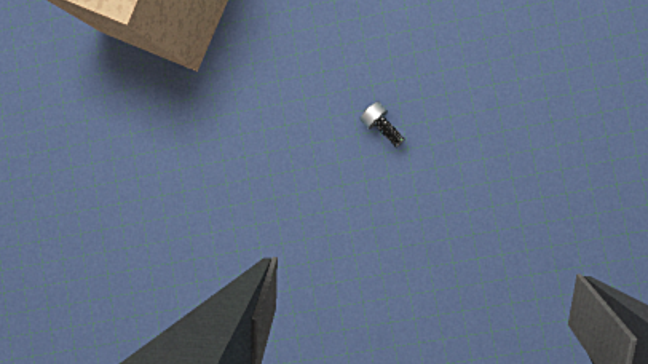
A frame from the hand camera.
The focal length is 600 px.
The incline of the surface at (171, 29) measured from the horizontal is 90 deg.
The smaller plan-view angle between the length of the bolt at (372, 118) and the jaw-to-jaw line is 44 deg.
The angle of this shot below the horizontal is 80 deg.
